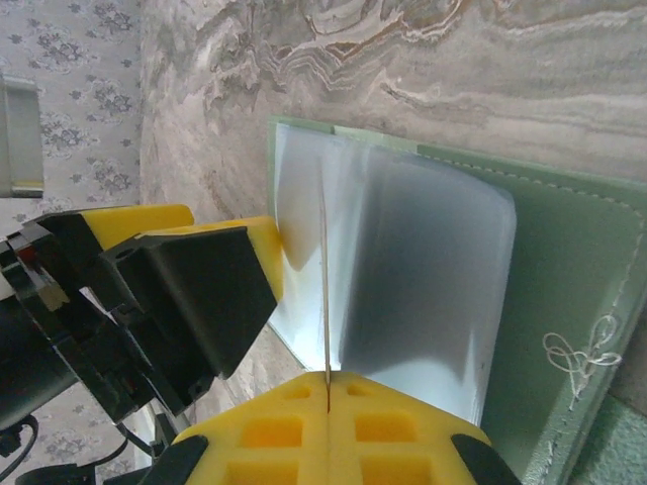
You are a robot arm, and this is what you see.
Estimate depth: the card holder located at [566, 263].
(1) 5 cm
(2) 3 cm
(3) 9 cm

3

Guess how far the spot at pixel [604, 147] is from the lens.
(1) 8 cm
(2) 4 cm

1

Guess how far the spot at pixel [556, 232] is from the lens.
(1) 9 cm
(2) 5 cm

1

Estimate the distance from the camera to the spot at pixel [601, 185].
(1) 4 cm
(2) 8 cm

2

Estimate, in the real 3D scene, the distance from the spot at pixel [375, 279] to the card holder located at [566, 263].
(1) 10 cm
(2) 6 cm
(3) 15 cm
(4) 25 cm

2

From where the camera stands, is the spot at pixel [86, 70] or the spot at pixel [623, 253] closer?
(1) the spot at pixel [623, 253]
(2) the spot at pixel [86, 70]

1

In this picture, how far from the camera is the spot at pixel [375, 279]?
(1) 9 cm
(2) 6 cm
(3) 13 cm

3

